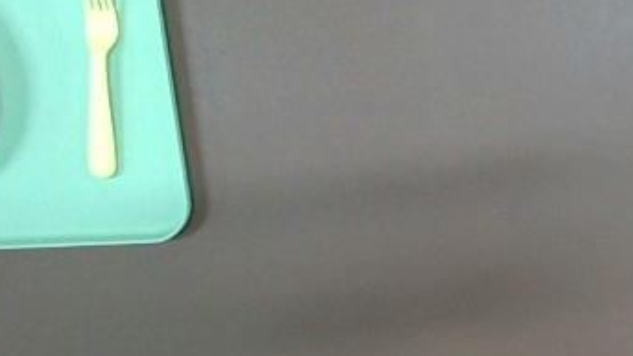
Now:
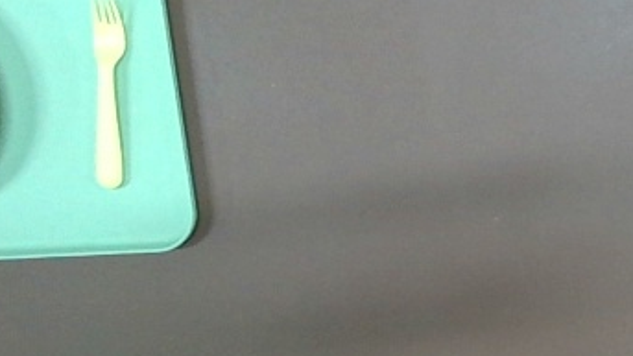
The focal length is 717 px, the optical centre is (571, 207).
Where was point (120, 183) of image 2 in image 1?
[113, 172]
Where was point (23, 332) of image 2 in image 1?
[15, 323]
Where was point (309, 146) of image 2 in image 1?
[305, 136]
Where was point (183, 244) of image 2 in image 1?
[178, 234]
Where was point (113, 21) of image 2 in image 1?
[105, 7]
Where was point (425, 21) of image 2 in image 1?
[423, 9]
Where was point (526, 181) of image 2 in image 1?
[526, 173]
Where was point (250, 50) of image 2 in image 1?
[245, 38]
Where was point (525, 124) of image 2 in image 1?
[524, 115]
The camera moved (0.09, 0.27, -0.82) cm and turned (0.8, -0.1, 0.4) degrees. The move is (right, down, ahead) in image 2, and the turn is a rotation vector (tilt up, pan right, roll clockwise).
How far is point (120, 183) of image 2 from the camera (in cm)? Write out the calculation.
Match in image 1: (113, 172)
Lens distortion: small
With the camera's turn undone = (113, 172) rotated by (-0.8, 0.1, -0.4) degrees = (115, 185)
Parallax in x = 115 − 120 = -5 px, too small to triangulate
Depth by eye ≈ 60.3 cm
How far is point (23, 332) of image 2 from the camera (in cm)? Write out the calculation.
Match in image 1: (15, 323)
Lens distortion: too large to triangulate
Depth by eye ≈ 63.8 cm
